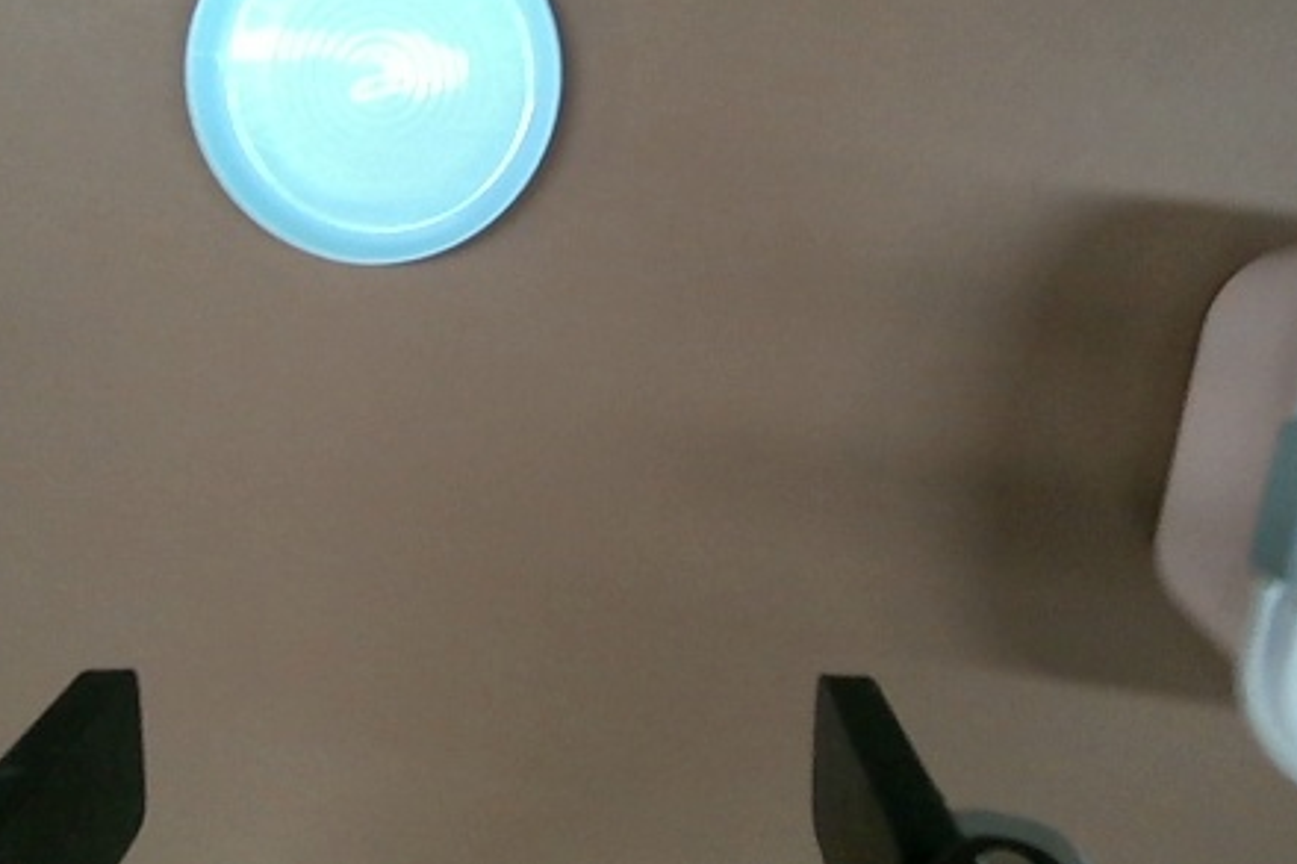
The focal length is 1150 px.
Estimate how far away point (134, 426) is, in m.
0.612
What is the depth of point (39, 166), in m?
0.595
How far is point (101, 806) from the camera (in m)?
0.139
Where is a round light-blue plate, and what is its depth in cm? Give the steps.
Pixel: (375, 72)
Edges: (184, 72), (561, 72)
Span in the image = 561 − 184 = 377 px
True span ≈ 18.8 cm
Distance from the camera = focal length × true span / span in the image = 1150 × 18.8 / 377 = 57.3 cm
